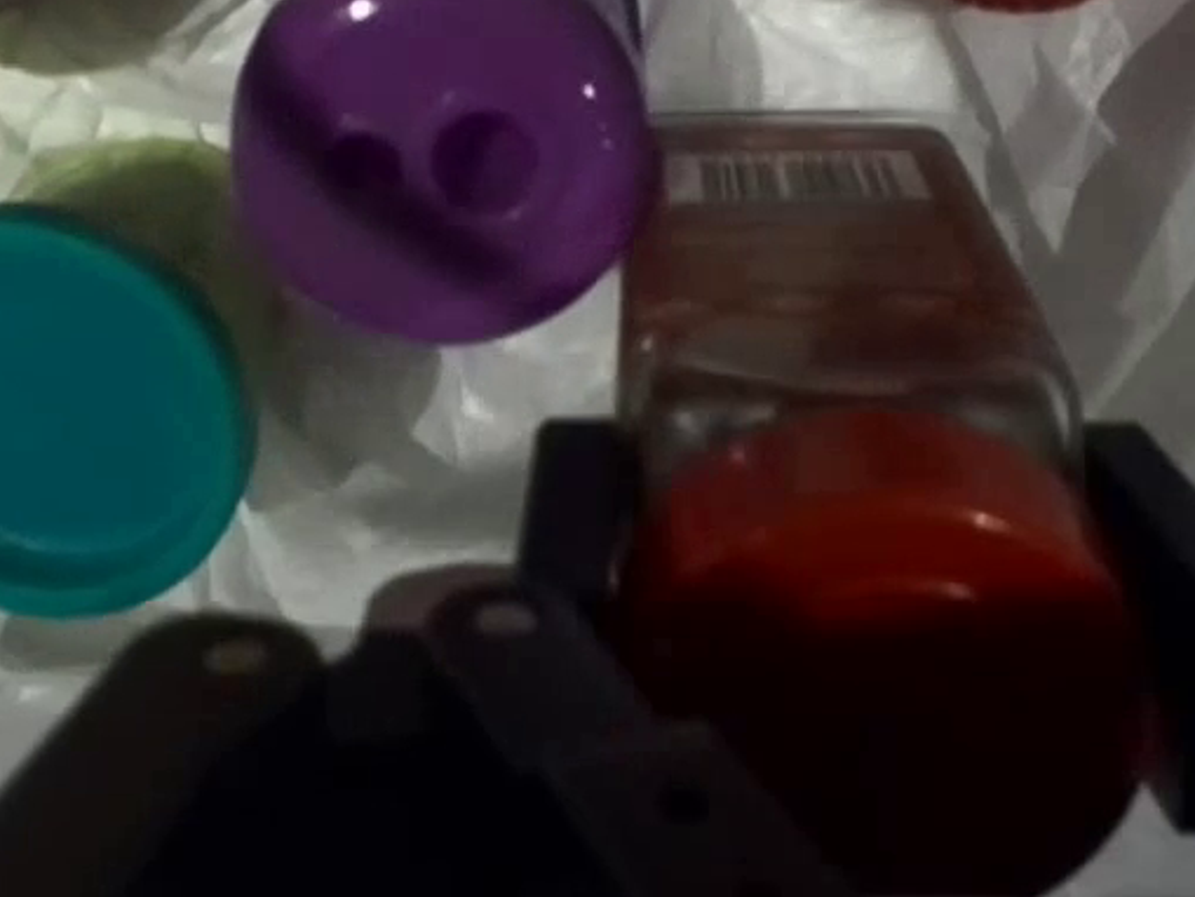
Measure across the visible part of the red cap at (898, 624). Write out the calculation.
True span ≈ 4.4 cm
Edges: (711, 455), (1117, 823)
Span in pixels = sqrt((1117 - 711)^2 + (823 - 455)^2) = 548 px
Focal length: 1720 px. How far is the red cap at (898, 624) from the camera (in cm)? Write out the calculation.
Distance = focal length * true span / span in pixels = 1720 * 4.4 / 548 = 13.8 cm
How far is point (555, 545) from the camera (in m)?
0.139
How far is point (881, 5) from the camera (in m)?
0.224
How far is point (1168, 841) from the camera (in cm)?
26.9
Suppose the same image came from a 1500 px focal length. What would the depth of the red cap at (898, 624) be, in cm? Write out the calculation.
Distance = focal length * true span / span in pixels = 1500 * 4.4 / 548 = 12.0 cm
